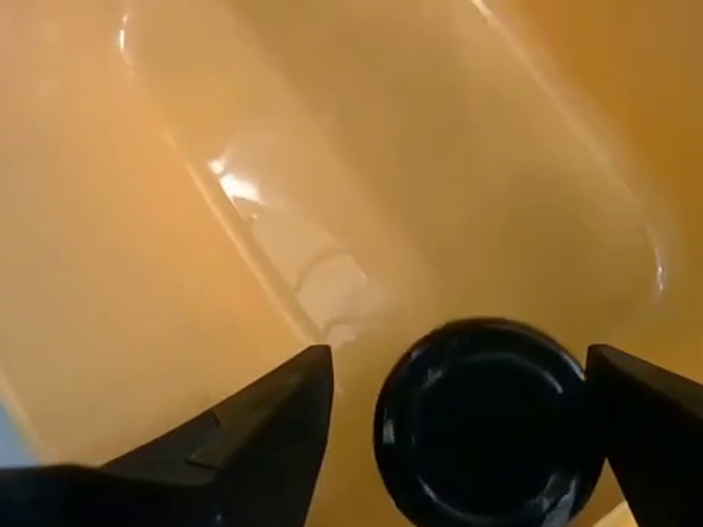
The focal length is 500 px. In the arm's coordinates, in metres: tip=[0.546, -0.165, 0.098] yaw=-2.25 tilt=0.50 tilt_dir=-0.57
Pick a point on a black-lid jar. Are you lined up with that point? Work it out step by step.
Black-lid jar: at (484, 430)
Going straight down, the gripper lands at: (468, 363)
Gap right in the picture ≈ 0.002 m
Gap up in the picture ≈ -0.012 m
Picture right, in the arm's axes = (cos(yaw), sin(yaw)) = (cos(-2.25), sin(-2.25)) = (-0.628, -0.778)
Picture up, in the arm's axes = (-sin(yaw), cos(yaw)) = (0.778, -0.628)
Move = gap right × picture right + gap up × picture up = 0.002 × (-0.628, -0.778) + (-0.012) × (0.778, -0.628) = (-0.011, 0.006) m
Target = tip + move = (0.546, -0.165) + (-0.011, 0.006) = (0.535, -0.159) m
Distance to move = √((-0.011)² + 0.006²) = 0.013 m
Lined up (within 0.02 m)? 0.013 < 0.02, so yes
